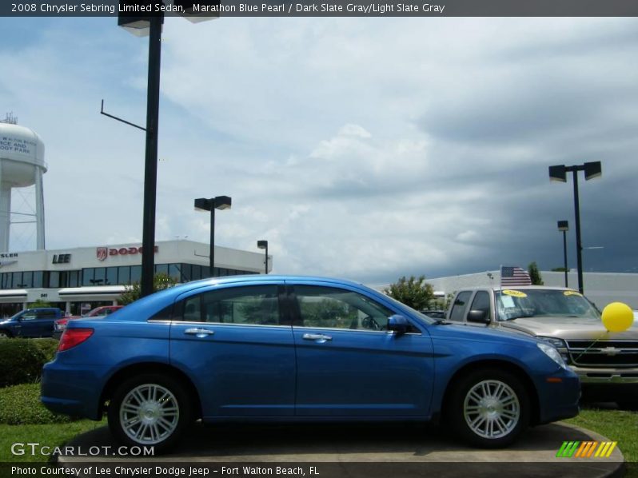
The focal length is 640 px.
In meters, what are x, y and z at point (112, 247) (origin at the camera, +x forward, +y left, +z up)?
(52.25, 16.91, -0.69)

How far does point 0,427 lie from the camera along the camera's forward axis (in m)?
7.41

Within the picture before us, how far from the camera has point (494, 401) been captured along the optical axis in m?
5.85

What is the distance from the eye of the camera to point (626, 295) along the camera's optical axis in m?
51.2

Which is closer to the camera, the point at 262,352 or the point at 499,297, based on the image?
the point at 262,352

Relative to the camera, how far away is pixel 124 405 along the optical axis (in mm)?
5609

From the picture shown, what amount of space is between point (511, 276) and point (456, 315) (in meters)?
11.9

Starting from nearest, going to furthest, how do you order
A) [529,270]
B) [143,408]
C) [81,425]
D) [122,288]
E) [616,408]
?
[143,408] → [81,425] → [616,408] → [529,270] → [122,288]

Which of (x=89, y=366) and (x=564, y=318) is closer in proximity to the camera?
(x=89, y=366)

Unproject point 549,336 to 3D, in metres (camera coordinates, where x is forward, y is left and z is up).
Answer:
(8.45, -3.05, -1.30)

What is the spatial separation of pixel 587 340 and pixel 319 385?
14.8 feet

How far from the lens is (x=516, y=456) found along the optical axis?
559 centimetres

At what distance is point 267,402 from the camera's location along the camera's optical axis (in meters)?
5.71

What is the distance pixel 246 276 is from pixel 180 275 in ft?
141

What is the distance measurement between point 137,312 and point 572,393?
13.5 feet

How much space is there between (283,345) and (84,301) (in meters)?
50.8

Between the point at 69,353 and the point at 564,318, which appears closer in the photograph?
the point at 69,353

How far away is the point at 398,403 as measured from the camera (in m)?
5.78

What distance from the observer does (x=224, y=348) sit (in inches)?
225

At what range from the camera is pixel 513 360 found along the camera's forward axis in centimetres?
588

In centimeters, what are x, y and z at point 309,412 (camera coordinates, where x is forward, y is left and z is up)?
(572, 8, -156)

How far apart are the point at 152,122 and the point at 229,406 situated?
4441mm

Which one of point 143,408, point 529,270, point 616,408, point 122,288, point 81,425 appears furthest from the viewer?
point 122,288
